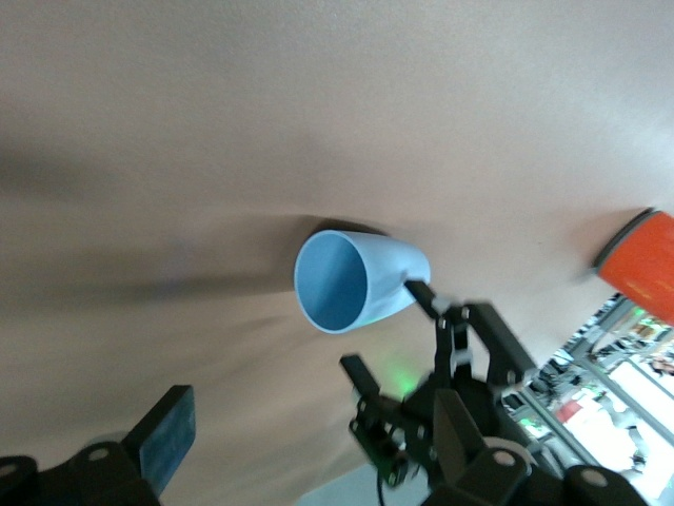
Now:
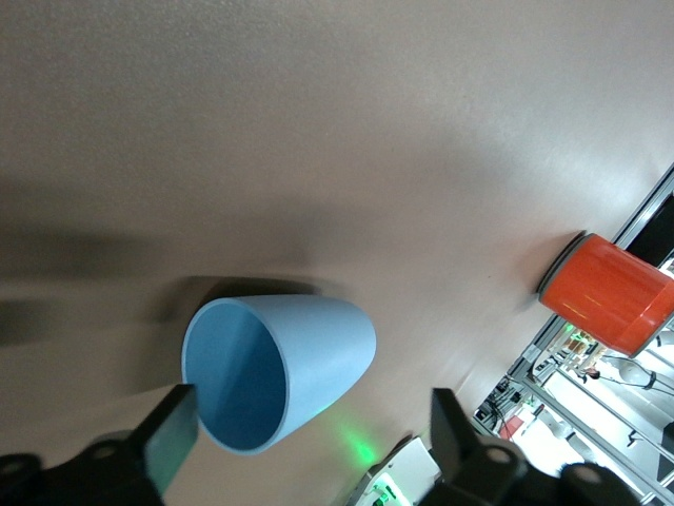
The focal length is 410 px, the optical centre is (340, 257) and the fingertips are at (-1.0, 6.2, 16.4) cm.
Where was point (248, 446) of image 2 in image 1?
[334, 328]
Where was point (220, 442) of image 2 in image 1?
[316, 324]
